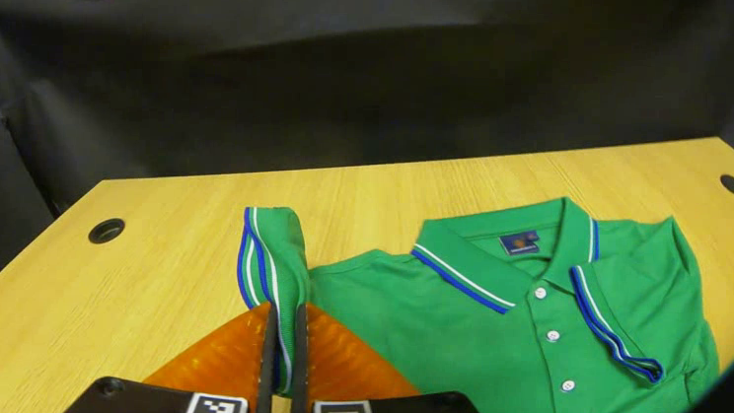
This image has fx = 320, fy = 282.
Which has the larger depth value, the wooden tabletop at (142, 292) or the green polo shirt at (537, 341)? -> the wooden tabletop
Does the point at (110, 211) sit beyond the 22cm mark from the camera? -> yes
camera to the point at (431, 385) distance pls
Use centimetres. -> 16.5cm from the camera.
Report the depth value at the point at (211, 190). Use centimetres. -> Approximately 37.1cm.
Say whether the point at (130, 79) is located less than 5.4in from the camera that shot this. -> no
